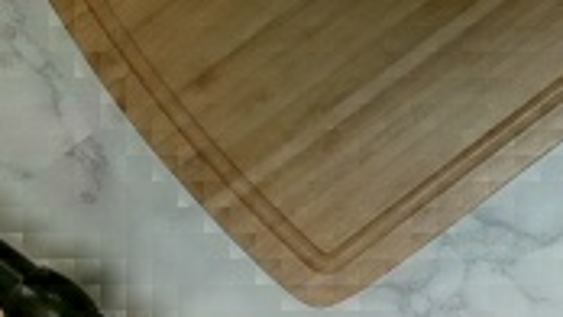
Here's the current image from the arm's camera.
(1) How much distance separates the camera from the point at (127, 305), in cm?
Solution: 51.5 cm, roughly.
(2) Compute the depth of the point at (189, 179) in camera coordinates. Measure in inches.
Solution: It's about 19.3 in away.
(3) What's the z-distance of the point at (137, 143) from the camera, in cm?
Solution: Estimated at 51.2 cm.
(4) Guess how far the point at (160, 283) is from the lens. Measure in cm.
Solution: The camera is 51.2 cm from the point at (160, 283).
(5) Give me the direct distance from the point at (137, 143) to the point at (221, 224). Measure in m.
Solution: ~0.062 m
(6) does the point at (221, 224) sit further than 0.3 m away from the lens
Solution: yes
